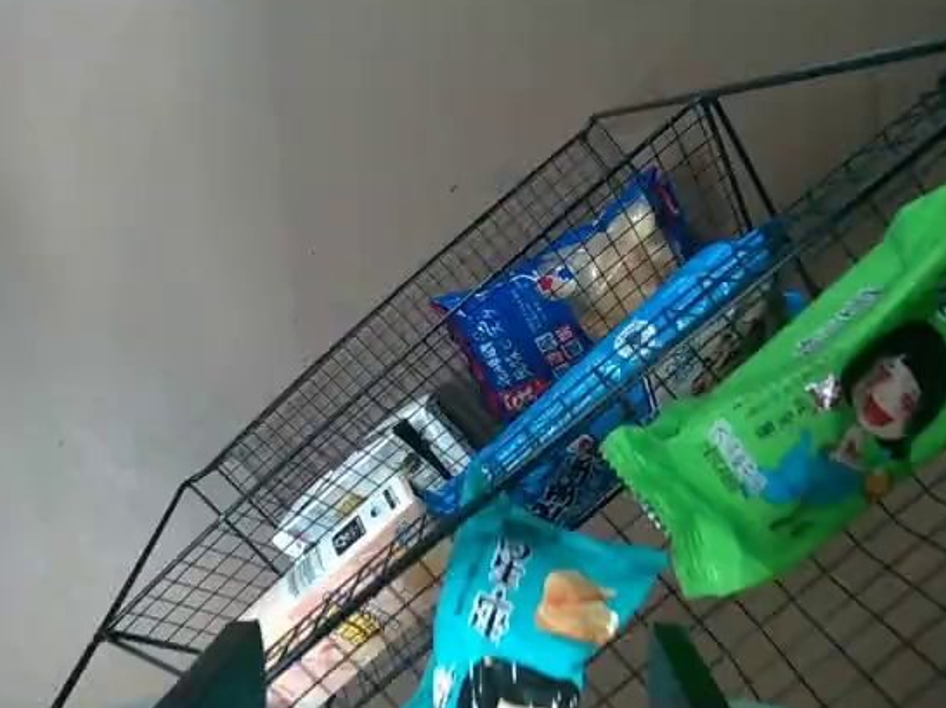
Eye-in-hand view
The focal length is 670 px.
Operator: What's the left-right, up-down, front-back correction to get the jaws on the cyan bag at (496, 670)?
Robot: 0.8 centimetres to the right, 1.3 centimetres down and 0.5 centimetres forward, gripper frame.
